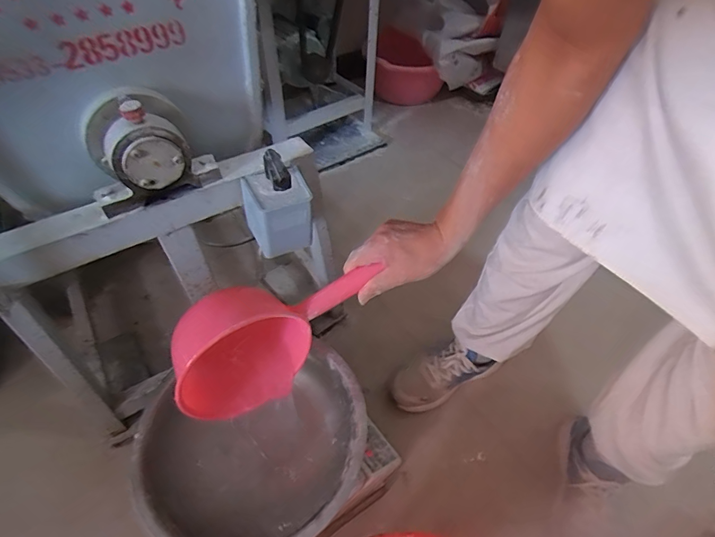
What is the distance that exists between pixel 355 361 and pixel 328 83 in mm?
948

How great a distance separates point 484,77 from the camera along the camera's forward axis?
188.2cm

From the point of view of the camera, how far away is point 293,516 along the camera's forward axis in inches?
21.06

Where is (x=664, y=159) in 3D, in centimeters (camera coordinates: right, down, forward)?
(33.5, -11.9, 43.2)

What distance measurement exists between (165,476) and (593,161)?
70.7cm

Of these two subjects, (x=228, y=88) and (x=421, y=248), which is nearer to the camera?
(x=421, y=248)

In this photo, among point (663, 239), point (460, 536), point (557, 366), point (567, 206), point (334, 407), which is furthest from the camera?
point (557, 366)

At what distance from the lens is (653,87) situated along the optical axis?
1.359 feet

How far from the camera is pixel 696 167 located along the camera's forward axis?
418 mm

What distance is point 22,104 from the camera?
0.442m

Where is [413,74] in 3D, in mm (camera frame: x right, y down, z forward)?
(261, -898, 1827)

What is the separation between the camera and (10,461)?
80.9 cm

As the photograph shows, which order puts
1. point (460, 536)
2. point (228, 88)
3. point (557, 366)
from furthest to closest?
point (557, 366), point (460, 536), point (228, 88)

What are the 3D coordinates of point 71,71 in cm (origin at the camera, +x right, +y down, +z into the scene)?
(-31.5, -21.6, 43.5)

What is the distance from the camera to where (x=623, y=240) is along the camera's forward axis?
484mm

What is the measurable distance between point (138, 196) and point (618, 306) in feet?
3.338

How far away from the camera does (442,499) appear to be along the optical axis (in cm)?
79.4

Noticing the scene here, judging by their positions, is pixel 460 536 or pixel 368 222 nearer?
pixel 460 536

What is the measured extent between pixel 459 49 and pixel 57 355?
5.770ft

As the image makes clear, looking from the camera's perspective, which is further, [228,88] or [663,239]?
[228,88]

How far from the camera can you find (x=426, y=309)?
105.1 cm

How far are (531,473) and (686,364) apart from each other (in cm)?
42.0

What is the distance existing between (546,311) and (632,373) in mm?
160
